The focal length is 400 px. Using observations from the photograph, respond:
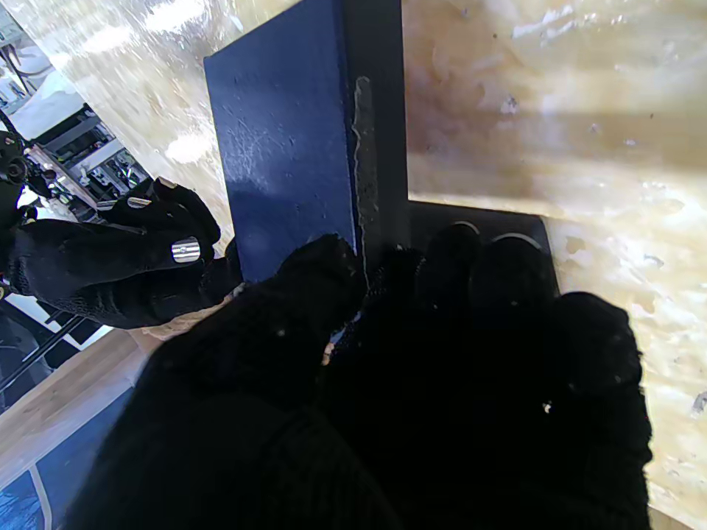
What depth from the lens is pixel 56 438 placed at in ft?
2.81

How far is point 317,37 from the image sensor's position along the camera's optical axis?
124 millimetres

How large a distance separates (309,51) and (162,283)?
0.616 feet

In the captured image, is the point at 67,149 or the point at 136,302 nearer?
the point at 136,302

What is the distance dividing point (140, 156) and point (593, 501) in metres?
0.84

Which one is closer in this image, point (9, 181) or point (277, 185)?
point (277, 185)

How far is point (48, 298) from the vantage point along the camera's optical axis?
0.25 meters

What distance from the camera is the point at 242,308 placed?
76 millimetres

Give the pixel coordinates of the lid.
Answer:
(286,148)

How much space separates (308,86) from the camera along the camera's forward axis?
13.2 centimetres

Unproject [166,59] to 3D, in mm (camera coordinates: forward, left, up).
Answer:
(392, 176, 195)

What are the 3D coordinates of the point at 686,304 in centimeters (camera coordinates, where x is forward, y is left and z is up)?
(18.7, -16.3, -1.9)

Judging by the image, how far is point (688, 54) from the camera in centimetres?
12.2

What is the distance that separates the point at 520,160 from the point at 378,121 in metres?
0.10

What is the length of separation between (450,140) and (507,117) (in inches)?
1.50

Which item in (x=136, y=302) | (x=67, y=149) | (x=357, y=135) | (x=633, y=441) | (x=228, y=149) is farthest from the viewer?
(x=67, y=149)

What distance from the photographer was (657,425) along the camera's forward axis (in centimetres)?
27.0

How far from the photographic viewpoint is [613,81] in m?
0.14
